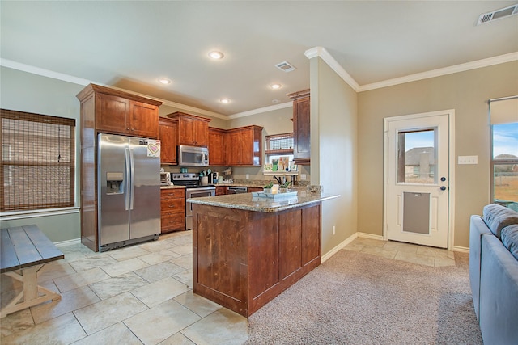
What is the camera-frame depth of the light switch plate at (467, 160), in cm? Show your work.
Opposite edges: (457, 160), (477, 159)
Physical size parallel to the image plane ≈ 29.9 cm
Size in the image = √((477 - 457)² + (160 - 159)²) = 20 px
Focal length ≈ 230 px
Depth = focal length · physical size / size in the image = 230 · 29.9 / 20 = 343.9 cm
